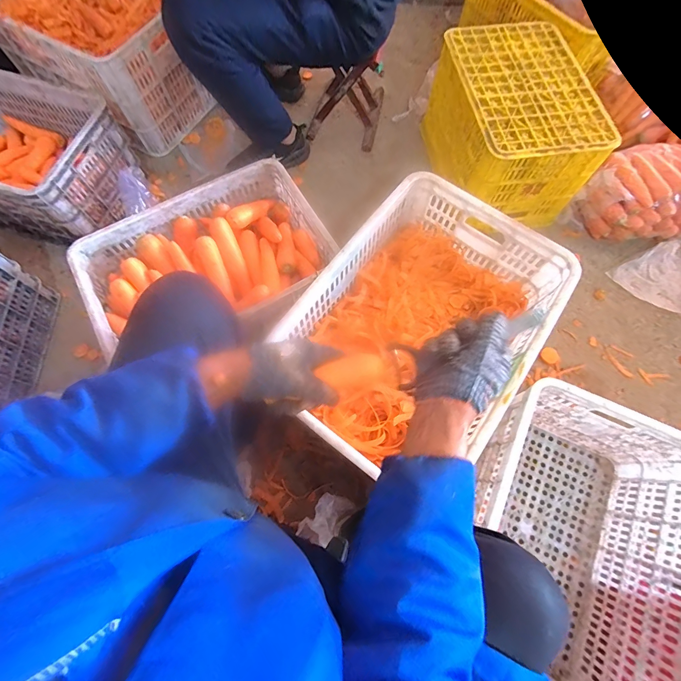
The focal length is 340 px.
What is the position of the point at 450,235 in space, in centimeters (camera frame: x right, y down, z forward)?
(28.7, -27.3, 89.6)

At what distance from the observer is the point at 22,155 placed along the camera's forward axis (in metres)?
1.086

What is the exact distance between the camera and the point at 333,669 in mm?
231

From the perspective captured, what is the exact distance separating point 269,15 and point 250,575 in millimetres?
1052

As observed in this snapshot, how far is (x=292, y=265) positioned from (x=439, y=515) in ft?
2.062

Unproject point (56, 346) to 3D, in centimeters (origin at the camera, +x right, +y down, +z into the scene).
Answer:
(-79.8, 1.7, 96.8)

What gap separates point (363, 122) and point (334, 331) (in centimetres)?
100.0

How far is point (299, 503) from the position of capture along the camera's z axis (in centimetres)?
84.9

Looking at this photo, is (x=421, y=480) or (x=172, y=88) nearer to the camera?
(x=421, y=480)

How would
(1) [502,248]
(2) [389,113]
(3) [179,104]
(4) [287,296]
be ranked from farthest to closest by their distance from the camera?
(2) [389,113]
(3) [179,104]
(1) [502,248]
(4) [287,296]

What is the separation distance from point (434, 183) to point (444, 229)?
0.132 metres

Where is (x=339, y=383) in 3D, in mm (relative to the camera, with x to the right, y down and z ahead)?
(-3, 93, 746)

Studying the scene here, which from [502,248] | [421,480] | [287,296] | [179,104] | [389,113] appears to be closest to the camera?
[421,480]

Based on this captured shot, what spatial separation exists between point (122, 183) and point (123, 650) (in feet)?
3.544

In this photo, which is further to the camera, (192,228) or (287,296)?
(192,228)

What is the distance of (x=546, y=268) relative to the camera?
2.603 feet

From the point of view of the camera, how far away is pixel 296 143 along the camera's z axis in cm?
117.5

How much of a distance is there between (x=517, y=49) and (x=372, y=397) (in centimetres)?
113.6

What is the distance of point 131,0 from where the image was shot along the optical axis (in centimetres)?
109.9

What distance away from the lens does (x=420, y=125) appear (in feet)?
4.405

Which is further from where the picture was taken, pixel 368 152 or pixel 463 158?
pixel 368 152

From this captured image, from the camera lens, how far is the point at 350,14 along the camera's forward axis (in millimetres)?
856

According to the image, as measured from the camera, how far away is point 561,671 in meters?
0.742
